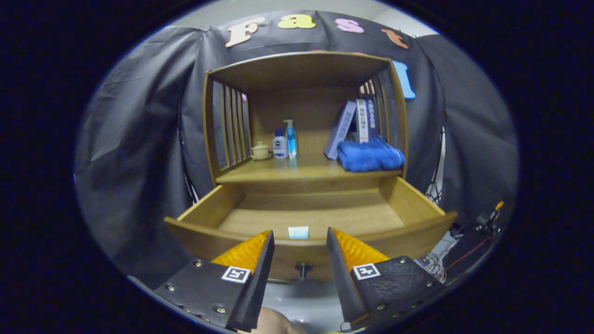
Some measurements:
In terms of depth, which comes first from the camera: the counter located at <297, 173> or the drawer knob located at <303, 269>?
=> the drawer knob
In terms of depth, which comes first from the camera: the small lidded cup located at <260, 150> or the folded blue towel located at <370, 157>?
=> the folded blue towel
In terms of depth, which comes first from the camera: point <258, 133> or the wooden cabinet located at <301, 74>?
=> the wooden cabinet located at <301, 74>
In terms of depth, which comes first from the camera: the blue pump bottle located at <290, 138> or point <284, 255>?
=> point <284, 255>
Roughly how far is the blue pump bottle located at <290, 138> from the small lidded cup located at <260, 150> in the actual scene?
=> roughly 14.0 cm
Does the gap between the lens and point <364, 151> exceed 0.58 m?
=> No
